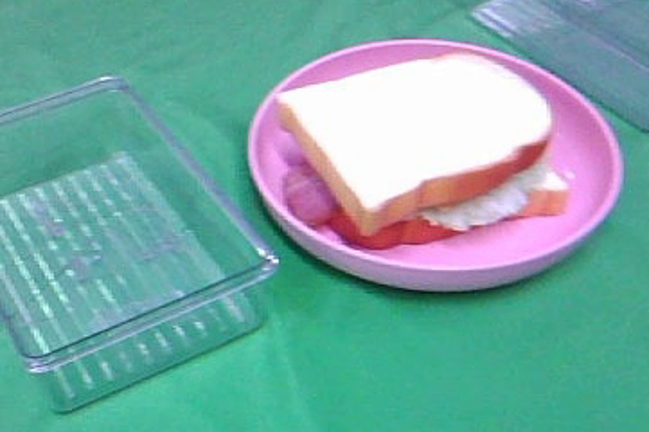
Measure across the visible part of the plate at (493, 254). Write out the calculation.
Real size ≈ 20.8 cm
Edges: (250, 165), (621, 165)
Size in pixels = 621 − 250 = 371 px
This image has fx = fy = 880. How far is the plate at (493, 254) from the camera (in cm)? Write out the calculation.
Depth = focal length × real size ÷ size in pixels = 880 × 20.8 ÷ 371 = 49.3 cm
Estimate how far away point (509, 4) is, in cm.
62.7
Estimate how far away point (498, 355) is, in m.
0.455
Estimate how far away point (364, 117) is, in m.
0.501
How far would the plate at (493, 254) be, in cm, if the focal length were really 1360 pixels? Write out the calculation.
Depth = focal length × real size ÷ size in pixels = 1360 × 20.8 ÷ 371 = 76.2 cm
